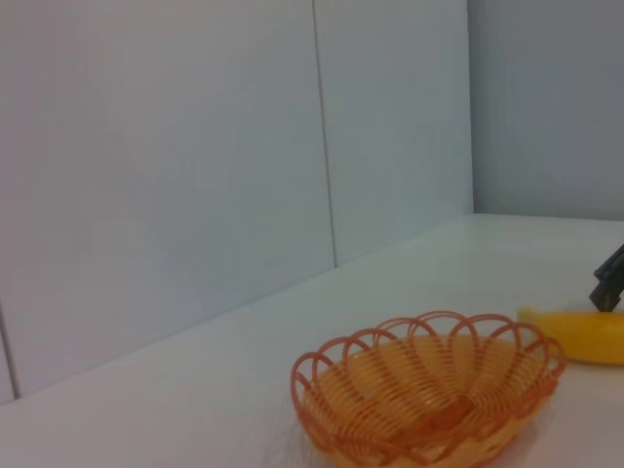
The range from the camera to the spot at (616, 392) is 381 millimetres.
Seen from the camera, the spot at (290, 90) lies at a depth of 626 millimetres.
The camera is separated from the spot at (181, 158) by 535 millimetres.
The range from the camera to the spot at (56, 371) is 473 millimetres.
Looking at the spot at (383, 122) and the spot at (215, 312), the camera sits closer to the spot at (215, 312).
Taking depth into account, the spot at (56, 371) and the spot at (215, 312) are 160 millimetres apart.
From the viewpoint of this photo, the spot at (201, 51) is 538 millimetres away.
